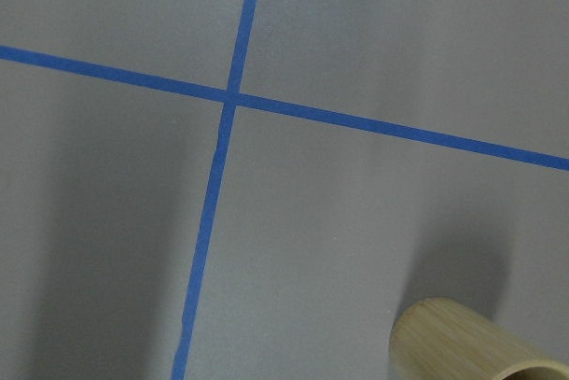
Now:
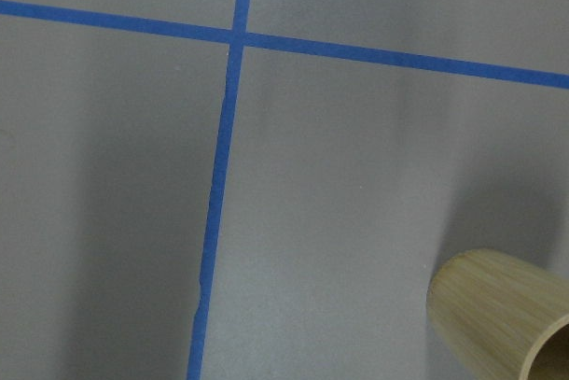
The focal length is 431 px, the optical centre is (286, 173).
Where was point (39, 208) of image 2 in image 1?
[29, 246]
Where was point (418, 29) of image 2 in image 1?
[390, 101]
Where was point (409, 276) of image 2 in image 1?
[375, 321]
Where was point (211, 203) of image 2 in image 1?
[197, 247]
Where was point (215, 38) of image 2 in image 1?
[210, 97]
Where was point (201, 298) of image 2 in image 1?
[182, 337]
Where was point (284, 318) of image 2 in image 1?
[260, 358]
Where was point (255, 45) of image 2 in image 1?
[246, 105]
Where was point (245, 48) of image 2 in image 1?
[238, 107]
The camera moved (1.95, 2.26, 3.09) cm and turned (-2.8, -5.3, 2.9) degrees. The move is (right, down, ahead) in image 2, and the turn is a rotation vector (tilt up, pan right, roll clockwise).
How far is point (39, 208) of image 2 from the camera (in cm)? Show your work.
In image 1: (29, 246)
Lens distortion: small
With the camera's turn undone = (29, 246) rotated by (2.8, 5.3, -2.9) degrees = (85, 233)
Shift in x = 85 − 39 = 46 px
Pixels from centre = 85 − 286 = -201 px
Depth = (focal length × move right − pixels from centre × move ahead) / shift = (431 × 1.95 − (-201) × 3.09) / 46 = (840.45 − (-621.09)) / 46 = 1461.54 / 46 = 31.8 cm
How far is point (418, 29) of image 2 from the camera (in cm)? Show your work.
In image 1: (390, 101)
Lens distortion: small
With the camera's turn undone = (390, 101) rotated by (2.8, 5.3, -2.9) degrees = (430, 70)
Shift in y = 70 − 29 = 41 px
Pixels from centre = 70 − 173 = -103 px
Depth = (focal length × move down − pixels from centre × move ahead) / shift = (431 × 2.26 − (-103) × 3.09) / 41 = (974.06 − (-318.27)) / 41 = 1292.33 / 41 = 31.5 cm
